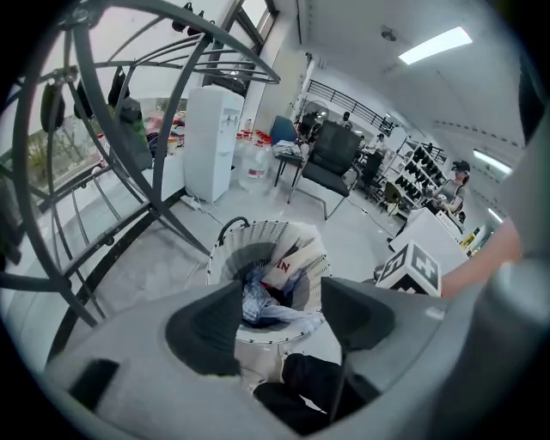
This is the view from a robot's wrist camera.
the spot at pixel (274, 170) distance to camera: 203 cm
lens-to-spot at pixel (228, 150) distance: 89 cm
viewer distance to the spot at pixel (367, 236): 152 cm
the spot at pixel (321, 143) observed depth: 128 cm
depth reading for the spot at pixel (389, 222): 234 cm
deeper object, the spot at pixel (276, 182) vs the spot at pixel (394, 229): The spot at pixel (394, 229)
Distance (the spot at pixel (389, 222), the spot at pixel (321, 143)): 242 cm
